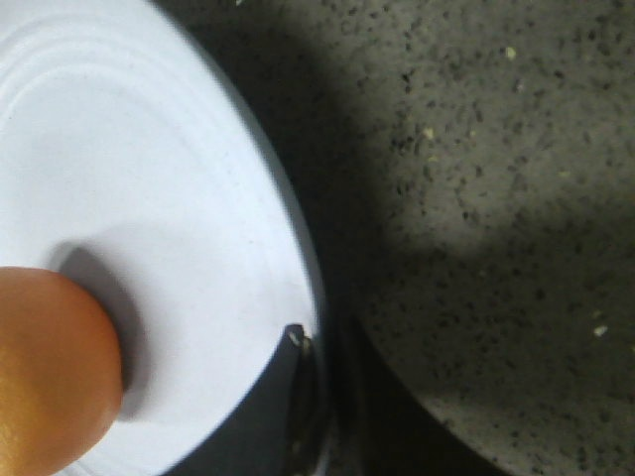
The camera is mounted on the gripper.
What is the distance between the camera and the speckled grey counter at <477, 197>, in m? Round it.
0.12
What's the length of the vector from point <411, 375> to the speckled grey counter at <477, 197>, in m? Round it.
0.05
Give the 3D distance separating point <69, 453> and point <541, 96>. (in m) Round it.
0.17
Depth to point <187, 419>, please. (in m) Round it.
0.16
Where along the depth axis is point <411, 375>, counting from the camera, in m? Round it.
0.13
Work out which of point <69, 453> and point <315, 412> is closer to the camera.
point <315, 412>
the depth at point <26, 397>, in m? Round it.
0.14
